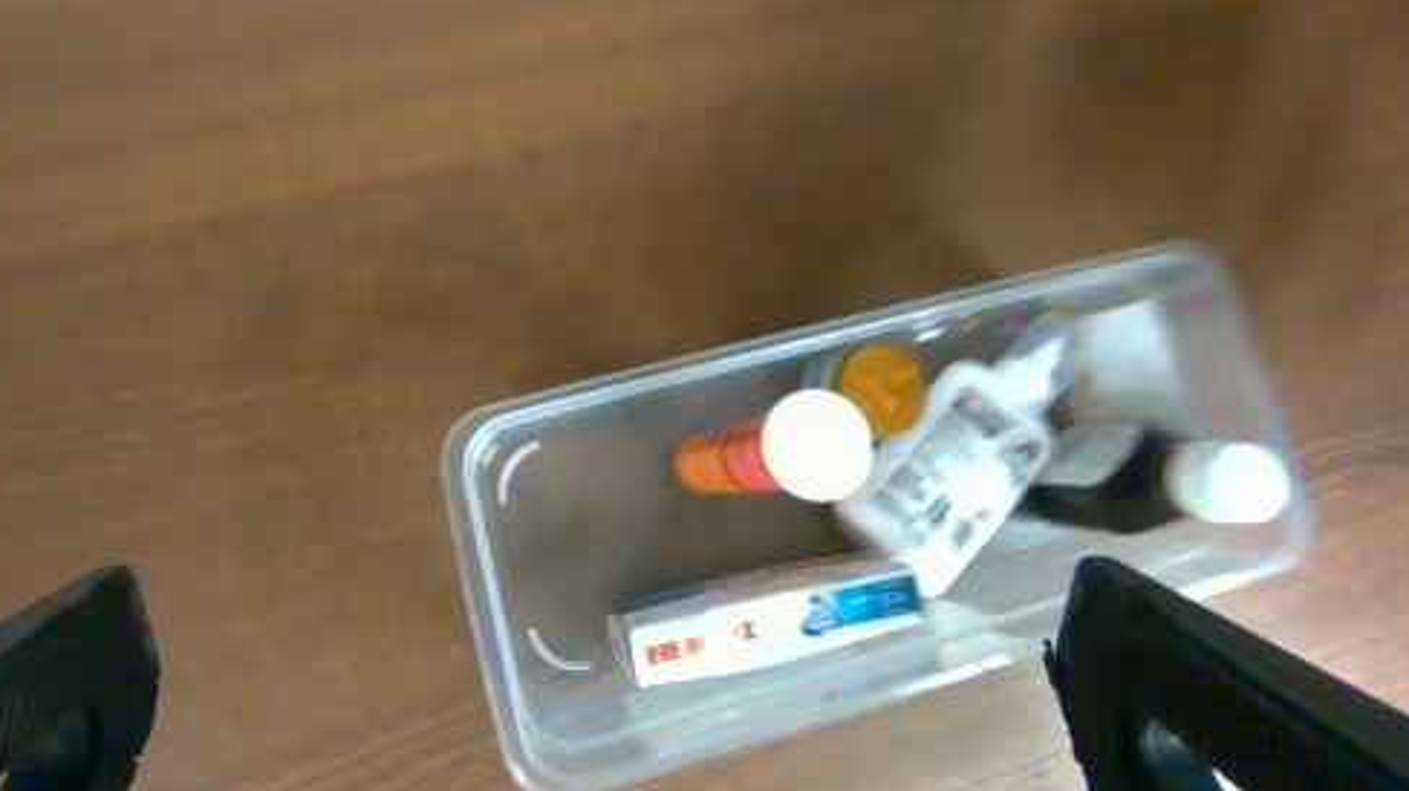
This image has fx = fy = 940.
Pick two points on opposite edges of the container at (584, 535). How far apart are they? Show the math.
True size ≈ 32.8 cm
Opposite edges: (473, 620), (1275, 401)
Size in pixels = √((1275 − 473)² + (620 − 401)²) = 831 px
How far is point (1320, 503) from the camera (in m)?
0.476
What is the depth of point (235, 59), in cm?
44.2
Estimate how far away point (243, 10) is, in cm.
44.7
